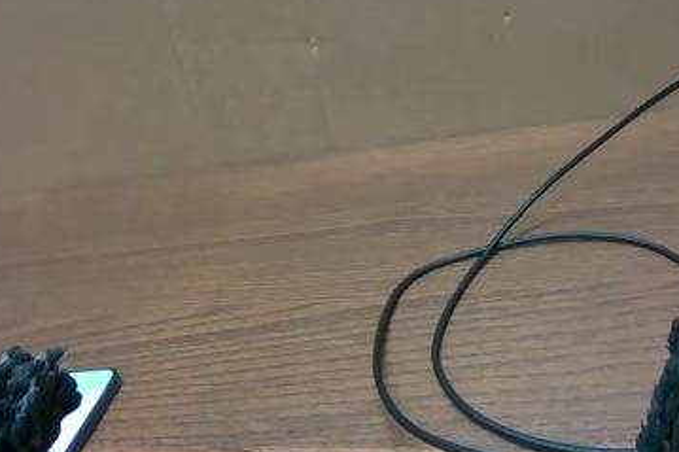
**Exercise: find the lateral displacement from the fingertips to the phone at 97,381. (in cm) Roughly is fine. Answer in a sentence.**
The sideways correction needed to align the end effector with the phone at 97,381 is 17 cm left.

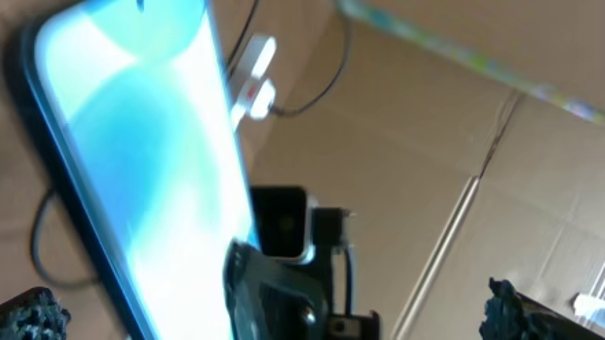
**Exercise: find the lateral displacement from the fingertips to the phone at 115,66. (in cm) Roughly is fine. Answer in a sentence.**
The sideways correction needed to align the end effector with the phone at 115,66 is 3 cm left.

